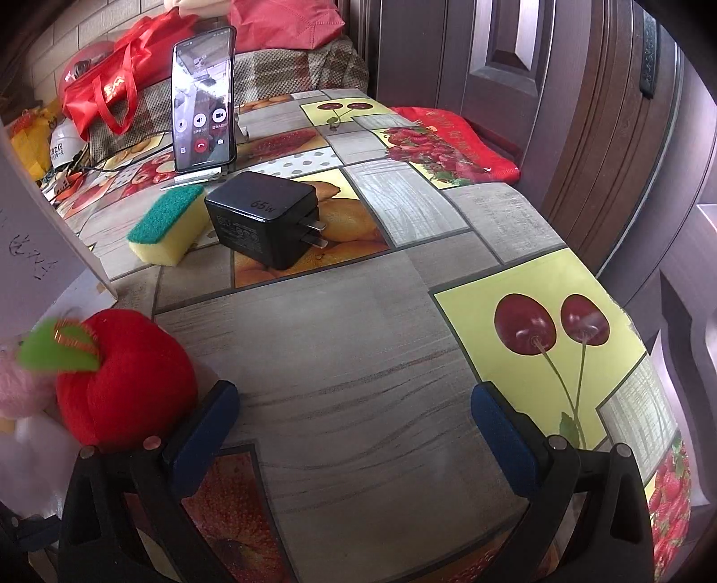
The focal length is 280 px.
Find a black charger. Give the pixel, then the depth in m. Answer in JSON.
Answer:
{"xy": [266, 218], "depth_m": 0.128}

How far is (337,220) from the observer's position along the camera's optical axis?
181 millimetres

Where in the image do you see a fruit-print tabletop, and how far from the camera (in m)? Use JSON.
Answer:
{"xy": [358, 350], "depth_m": 0.124}

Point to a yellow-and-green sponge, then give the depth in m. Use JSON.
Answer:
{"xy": [167, 224], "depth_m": 0.145}

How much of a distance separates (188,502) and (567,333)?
0.674 ft

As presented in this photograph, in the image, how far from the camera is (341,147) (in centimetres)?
25.5

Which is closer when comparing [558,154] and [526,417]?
[526,417]

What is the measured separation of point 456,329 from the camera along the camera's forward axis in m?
0.13

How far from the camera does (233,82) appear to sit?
18.2 centimetres

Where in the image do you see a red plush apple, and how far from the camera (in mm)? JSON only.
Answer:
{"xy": [127, 381], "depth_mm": 67}

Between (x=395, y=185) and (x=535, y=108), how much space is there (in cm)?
40.2

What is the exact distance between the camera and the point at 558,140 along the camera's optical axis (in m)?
0.30

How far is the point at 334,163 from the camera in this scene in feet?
0.77

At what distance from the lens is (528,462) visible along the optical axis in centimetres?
5.9

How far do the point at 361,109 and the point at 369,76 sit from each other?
324 millimetres

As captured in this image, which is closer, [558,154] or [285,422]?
[285,422]

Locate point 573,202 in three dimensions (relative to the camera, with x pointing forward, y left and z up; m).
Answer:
(0.235, -0.259, 0.121)

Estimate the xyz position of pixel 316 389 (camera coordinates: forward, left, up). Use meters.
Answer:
(0.113, 0.017, -0.036)

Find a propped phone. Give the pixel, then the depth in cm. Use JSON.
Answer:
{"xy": [204, 98], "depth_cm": 18.4}

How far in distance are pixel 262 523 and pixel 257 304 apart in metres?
0.11

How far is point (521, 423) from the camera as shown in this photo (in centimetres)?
7.3

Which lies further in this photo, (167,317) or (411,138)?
(411,138)
